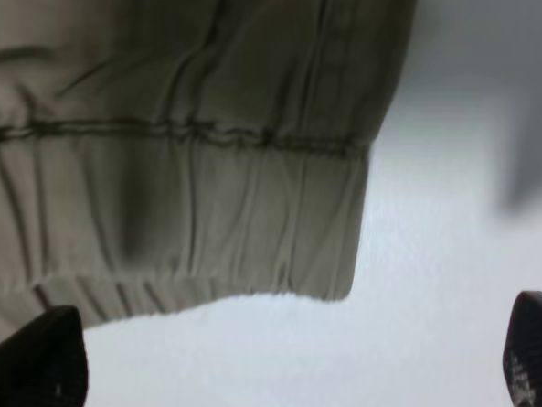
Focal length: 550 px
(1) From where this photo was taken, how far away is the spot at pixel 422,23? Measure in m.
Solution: 0.124
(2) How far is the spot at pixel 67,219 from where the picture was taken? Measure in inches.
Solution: 5.5
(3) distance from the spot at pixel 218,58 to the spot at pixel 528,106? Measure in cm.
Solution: 7.1
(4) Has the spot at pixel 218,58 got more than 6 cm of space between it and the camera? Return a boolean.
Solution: true
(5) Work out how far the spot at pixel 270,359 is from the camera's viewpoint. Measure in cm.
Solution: 16.7
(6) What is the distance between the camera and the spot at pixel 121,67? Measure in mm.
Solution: 131
